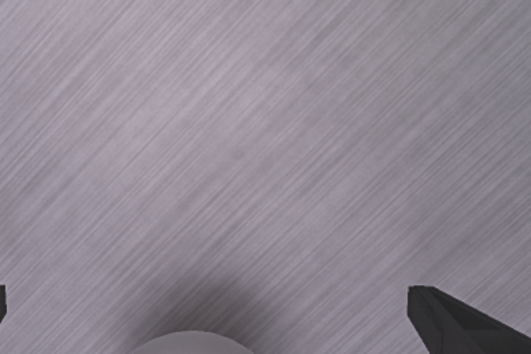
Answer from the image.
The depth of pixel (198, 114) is 15cm.
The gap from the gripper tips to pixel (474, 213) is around 6cm.
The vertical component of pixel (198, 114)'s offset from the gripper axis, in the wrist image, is 4cm up.
